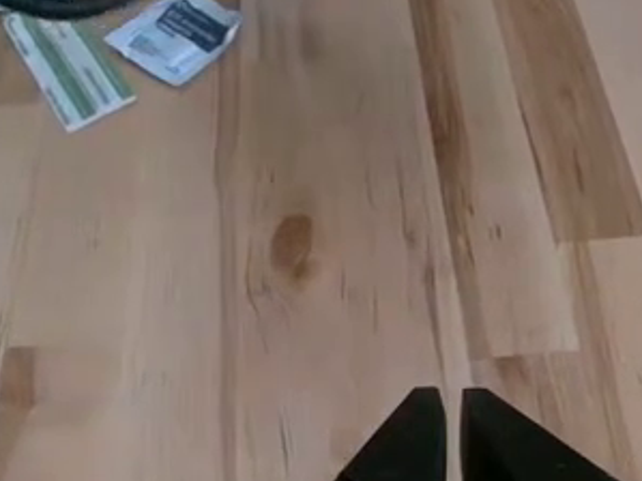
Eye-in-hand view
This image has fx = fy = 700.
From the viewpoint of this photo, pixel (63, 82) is 14 in away.
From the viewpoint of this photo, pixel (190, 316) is 11 in away.
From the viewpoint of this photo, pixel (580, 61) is 13 in away.
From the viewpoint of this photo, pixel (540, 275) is 11 in away.
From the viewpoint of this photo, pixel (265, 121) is 13 in away.
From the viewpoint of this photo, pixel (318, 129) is 13 in away.
